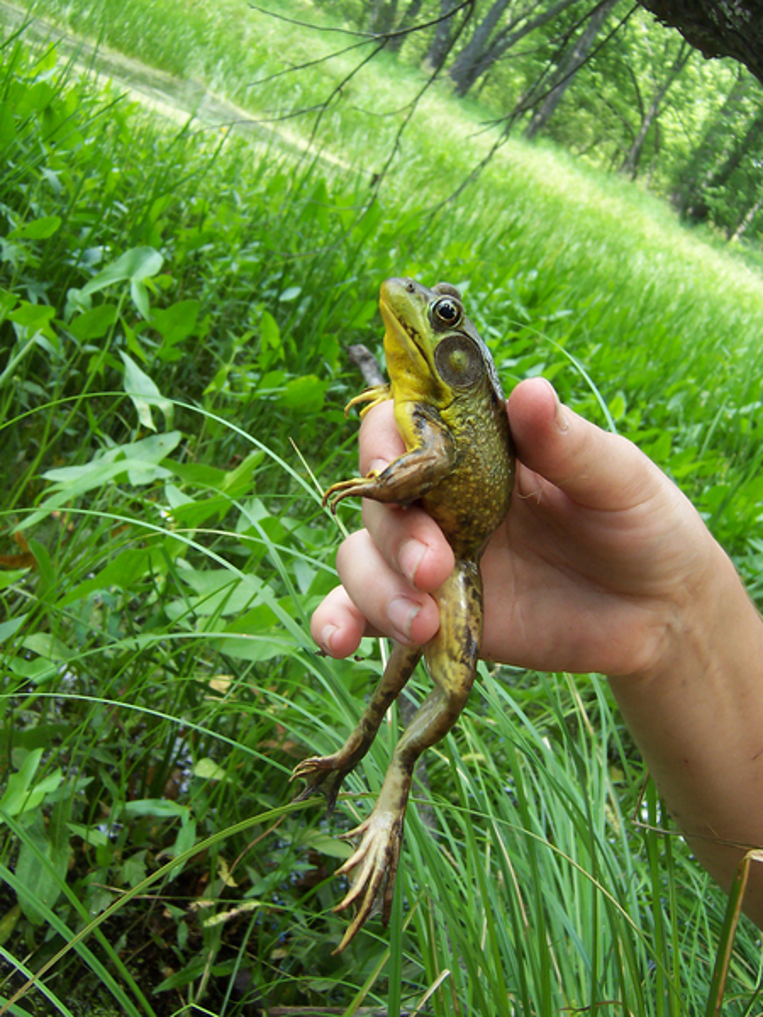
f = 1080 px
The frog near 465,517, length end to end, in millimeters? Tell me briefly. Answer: It measures roughly 180 millimeters.
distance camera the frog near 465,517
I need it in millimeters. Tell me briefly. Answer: Looks like 291 millimeters.
